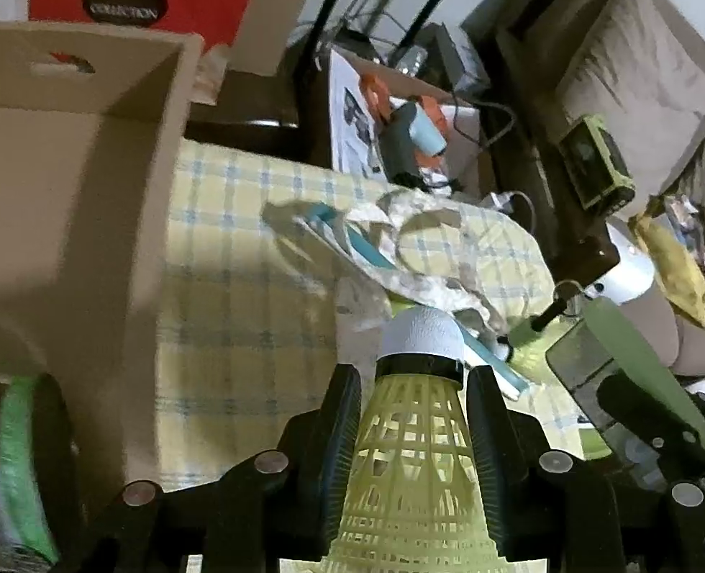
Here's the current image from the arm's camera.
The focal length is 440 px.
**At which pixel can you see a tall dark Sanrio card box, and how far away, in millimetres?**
I don't see any tall dark Sanrio card box in this image.

